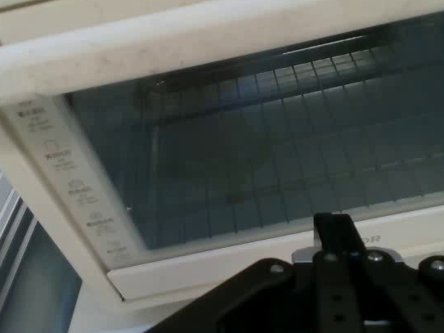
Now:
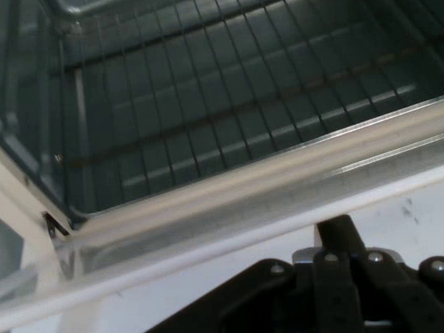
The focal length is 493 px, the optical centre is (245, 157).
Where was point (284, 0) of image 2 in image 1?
[343, 85]
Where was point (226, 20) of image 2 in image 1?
[284, 98]
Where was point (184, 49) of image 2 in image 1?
[240, 121]
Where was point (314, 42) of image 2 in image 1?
[369, 128]
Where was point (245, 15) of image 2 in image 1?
[303, 95]
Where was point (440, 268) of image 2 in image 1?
on the gripper
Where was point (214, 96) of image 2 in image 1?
[265, 169]
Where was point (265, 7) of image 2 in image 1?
[323, 90]
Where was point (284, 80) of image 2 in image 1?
[336, 162]
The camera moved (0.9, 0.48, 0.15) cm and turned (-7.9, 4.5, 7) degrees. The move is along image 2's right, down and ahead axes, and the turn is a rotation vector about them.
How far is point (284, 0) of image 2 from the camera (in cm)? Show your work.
In image 1: (343, 85)
Lens distortion: small
With the camera's turn undone = (343, 85) rotated by (7.9, -4.5, -7) degrees = (292, 6)
Shift in x = 292 - 284 = 8 px, too small to triangulate
Depth ≈ 54.5 cm
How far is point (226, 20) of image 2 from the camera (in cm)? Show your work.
In image 1: (284, 98)
Lens distortion: small
With the camera's turn undone = (284, 98) rotated by (7.9, -4.5, -7) degrees = (234, 26)
Shift in x = 234 - 226 = 8 px, too small to triangulate
Depth ≈ 54.6 cm
